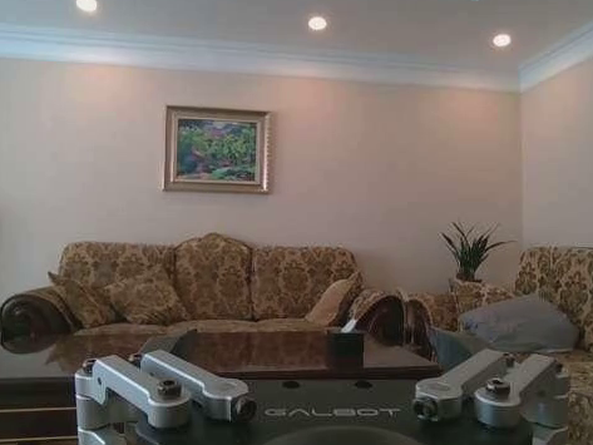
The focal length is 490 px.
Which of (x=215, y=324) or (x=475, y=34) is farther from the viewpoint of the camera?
(x=475, y=34)

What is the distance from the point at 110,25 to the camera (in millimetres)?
3470

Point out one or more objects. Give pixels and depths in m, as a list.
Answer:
- sofa (216,283): 3.353 m

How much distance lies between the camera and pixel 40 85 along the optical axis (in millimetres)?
3514

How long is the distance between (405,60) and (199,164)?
73.66 inches

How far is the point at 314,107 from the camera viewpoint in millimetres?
3886

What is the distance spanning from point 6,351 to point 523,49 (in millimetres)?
3971

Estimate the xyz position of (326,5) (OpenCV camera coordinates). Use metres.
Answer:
(0.194, -1.413, 3.190)

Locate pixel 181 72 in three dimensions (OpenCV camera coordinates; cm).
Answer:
(-87.7, -114.4, 371.2)

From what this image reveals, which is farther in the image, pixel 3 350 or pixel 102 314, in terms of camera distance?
pixel 102 314

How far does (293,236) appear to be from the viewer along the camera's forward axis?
3.788 meters

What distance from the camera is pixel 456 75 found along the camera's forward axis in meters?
4.132

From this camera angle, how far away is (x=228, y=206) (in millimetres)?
3714

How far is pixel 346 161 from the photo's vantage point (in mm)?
3905

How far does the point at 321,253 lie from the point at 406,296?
2.236 feet

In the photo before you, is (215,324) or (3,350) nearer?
(3,350)

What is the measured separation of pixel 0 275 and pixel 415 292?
3024mm

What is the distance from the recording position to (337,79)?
393.8 centimetres
